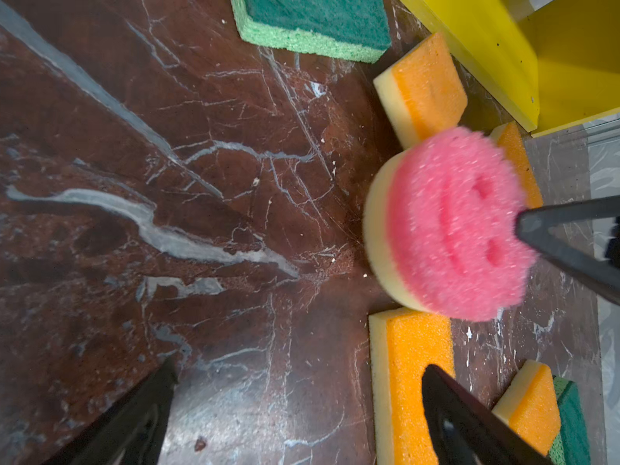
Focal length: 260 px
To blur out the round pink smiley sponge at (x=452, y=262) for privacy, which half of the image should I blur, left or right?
Right
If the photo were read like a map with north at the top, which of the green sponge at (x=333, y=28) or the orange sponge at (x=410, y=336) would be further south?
The orange sponge
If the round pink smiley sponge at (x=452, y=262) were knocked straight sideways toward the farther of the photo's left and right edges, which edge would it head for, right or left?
Left
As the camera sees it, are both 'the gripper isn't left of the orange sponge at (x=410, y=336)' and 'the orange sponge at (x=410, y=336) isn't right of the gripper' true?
No
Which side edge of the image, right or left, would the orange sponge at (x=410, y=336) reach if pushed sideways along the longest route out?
Left
